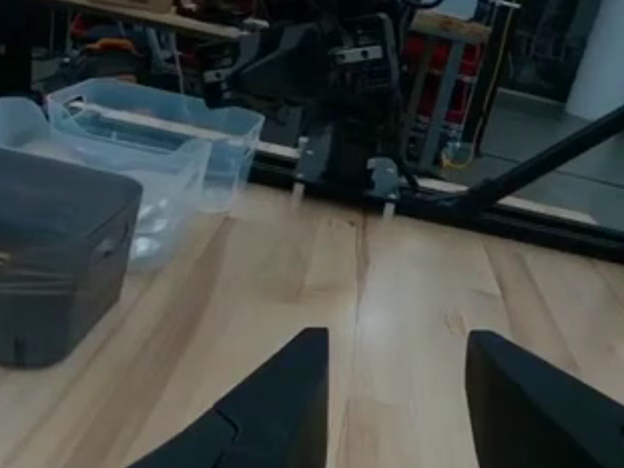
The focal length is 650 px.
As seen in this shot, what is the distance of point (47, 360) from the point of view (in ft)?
1.27

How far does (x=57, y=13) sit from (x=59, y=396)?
3205 millimetres

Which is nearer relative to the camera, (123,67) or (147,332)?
(147,332)

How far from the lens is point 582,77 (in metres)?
5.03

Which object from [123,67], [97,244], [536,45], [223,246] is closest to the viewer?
[97,244]

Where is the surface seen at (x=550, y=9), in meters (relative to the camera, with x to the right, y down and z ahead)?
(1.844, -1.732, 4.944)

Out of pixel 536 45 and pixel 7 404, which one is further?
pixel 536 45

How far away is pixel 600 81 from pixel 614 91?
13.4 cm

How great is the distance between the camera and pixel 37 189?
0.49 meters

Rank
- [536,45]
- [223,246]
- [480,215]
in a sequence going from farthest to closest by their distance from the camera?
[536,45] > [480,215] > [223,246]

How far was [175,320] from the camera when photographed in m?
0.47

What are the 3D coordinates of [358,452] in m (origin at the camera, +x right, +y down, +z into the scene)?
(0.027, 0.127, 0.371)

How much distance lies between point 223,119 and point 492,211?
34.2 centimetres

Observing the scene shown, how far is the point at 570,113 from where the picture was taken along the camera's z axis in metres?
5.10

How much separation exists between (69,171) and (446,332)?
31.4 centimetres

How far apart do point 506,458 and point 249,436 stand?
0.123 feet

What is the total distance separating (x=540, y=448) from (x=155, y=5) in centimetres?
288.5

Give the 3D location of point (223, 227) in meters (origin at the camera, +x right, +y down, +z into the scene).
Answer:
(-0.084, -0.005, 0.634)

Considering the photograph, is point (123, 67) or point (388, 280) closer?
point (388, 280)

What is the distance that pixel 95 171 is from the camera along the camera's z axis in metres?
0.47

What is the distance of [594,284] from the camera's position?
0.69 metres

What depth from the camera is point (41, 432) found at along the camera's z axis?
34.1 cm

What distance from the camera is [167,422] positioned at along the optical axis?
366mm
